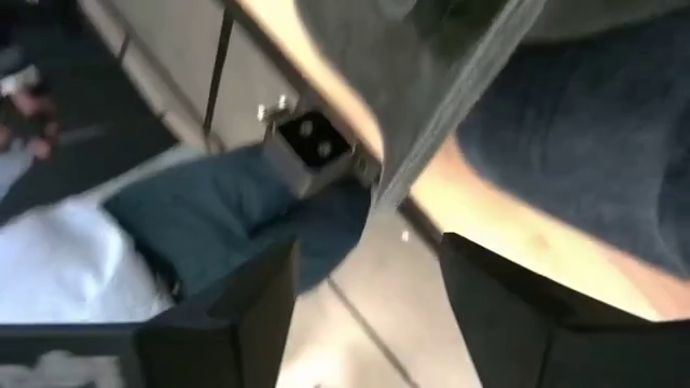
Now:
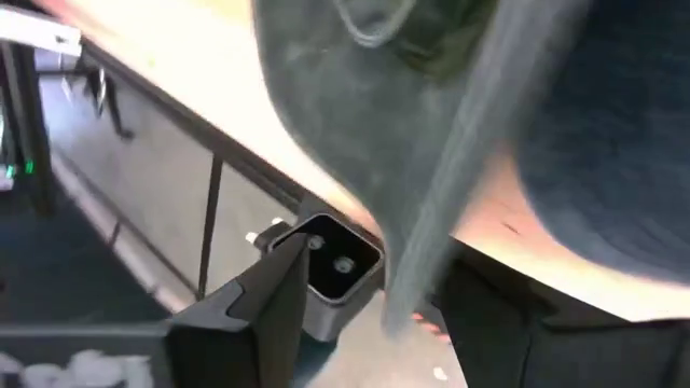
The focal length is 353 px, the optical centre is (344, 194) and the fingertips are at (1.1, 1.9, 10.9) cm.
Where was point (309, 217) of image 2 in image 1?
[307, 108]
